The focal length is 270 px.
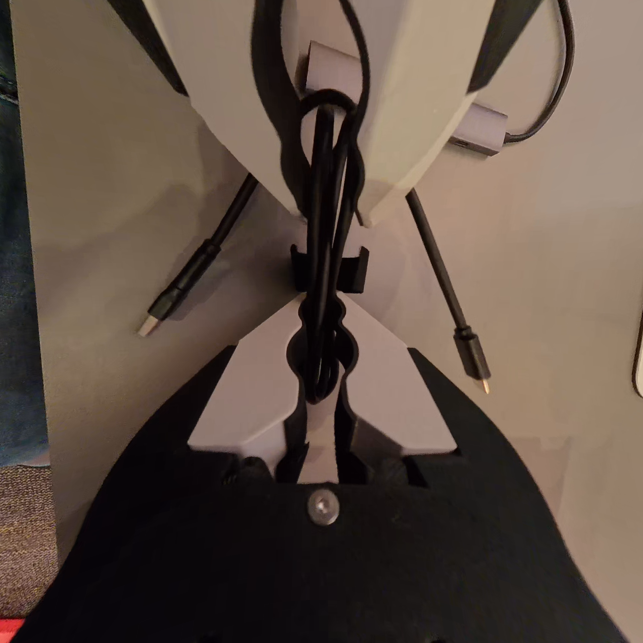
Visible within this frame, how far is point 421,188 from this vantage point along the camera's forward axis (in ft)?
0.535

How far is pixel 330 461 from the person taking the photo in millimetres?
173

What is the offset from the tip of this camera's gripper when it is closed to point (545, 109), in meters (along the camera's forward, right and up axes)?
(0.023, 0.146, 0.124)

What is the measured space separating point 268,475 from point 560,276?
0.243 meters

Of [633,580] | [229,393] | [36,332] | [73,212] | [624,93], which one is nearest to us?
[229,393]

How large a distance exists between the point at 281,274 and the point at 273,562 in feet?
0.413

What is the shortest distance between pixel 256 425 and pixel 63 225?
134 mm

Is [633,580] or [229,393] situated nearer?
[229,393]

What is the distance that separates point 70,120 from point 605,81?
1.050 ft

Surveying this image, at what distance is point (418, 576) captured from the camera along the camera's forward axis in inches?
1.64

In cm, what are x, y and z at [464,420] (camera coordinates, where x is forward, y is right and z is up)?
(7.0, 3.7, -2.6)

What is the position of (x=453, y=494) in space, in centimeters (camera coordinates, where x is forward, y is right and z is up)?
(5.5, 2.7, -3.5)

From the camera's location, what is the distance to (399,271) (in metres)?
0.168

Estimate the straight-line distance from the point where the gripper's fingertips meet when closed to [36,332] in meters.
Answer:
0.180

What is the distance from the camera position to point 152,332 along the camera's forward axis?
5.43 inches

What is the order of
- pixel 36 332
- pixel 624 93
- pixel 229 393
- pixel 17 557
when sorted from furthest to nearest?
pixel 17 557 > pixel 624 93 > pixel 36 332 > pixel 229 393

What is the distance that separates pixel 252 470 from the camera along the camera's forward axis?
0.190ft

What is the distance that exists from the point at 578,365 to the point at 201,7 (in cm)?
29.8

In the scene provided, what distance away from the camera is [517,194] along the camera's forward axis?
18.0 centimetres

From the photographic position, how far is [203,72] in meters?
0.064

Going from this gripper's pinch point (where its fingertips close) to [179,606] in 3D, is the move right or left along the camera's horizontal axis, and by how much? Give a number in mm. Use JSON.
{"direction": "left", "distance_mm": 21}

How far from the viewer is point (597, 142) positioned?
0.190m

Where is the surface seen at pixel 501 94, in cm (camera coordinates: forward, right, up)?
(16.7, 11.1, 14.1)

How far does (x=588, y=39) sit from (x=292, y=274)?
0.248 meters

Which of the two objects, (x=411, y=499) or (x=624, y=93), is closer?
(x=411, y=499)

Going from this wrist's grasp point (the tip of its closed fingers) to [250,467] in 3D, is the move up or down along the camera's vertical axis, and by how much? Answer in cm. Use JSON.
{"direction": "down", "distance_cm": 4.6}

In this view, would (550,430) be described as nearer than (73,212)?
No
